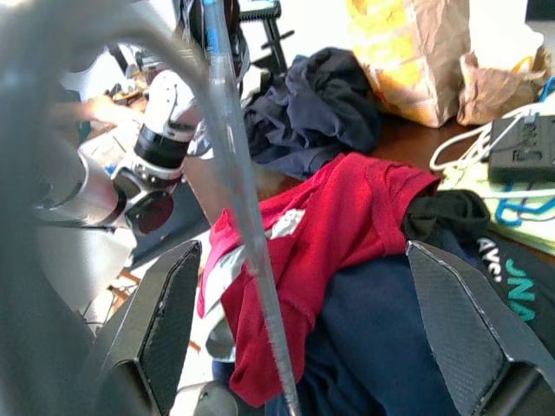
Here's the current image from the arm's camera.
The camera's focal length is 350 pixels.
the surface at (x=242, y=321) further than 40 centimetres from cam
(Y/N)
N
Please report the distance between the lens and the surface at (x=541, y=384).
Estimated at 6.3 centimetres.
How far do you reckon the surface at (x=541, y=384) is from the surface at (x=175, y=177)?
The distance is about 38.0 centimetres.
